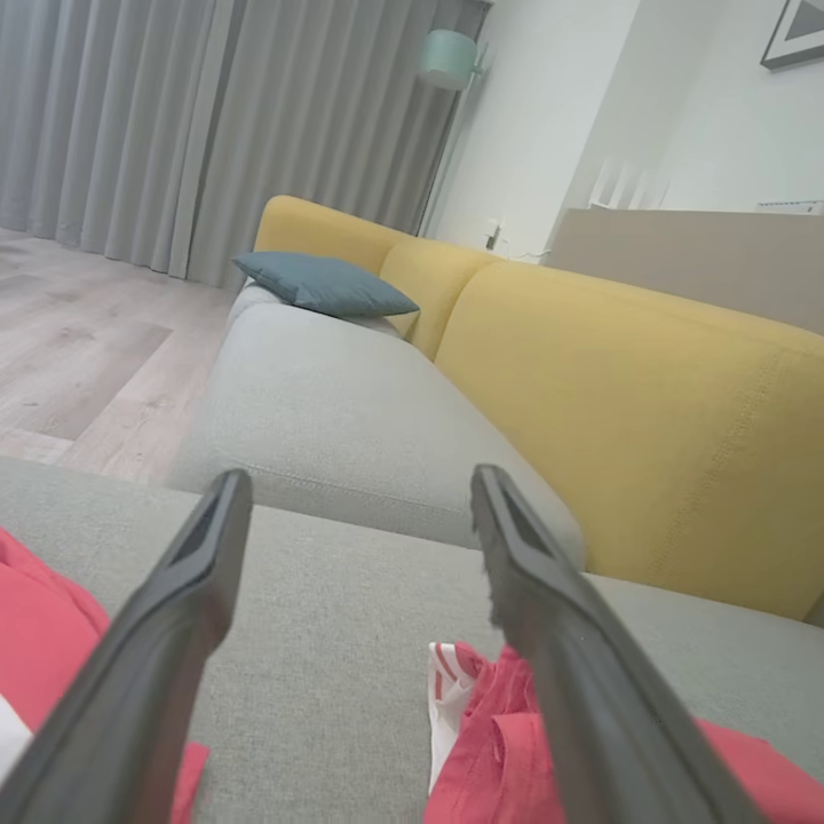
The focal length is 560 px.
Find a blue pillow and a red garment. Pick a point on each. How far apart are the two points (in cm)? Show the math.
Blue pillow: pixel (323, 284), depth ≈ 172.5 cm
Red garment: pixel (472, 734), depth ≈ 27.1 cm
Offset in the image plane ≈ 63.7 cm
Depth offset = 172.5 - 27.1 = 145.4 cm
Straight-line distance = √(offset in the image plane² + depth offset²) = √(63.7² + 145.4²) = 158.7 cm
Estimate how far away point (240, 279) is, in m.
3.657
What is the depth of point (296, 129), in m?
3.383
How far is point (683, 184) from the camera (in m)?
1.686
